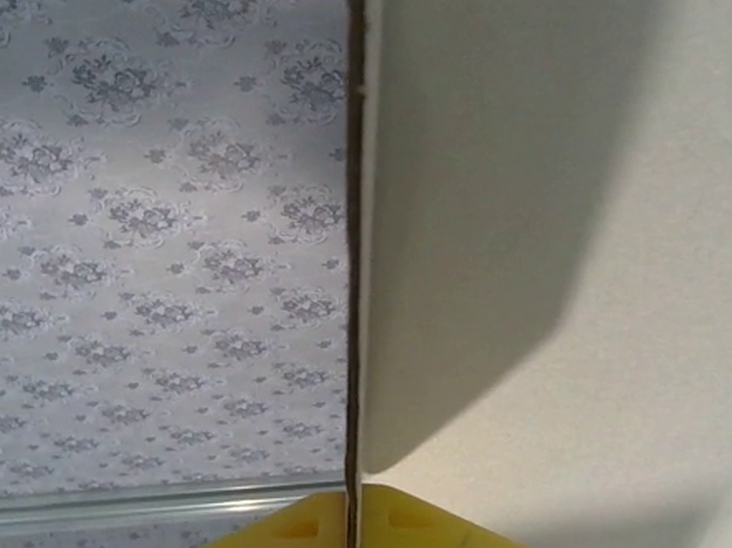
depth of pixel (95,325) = 0.575 metres
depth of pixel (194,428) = 0.734 metres
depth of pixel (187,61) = 0.397 metres
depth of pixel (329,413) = 0.745 metres
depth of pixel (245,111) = 0.430 metres
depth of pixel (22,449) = 0.718 metres
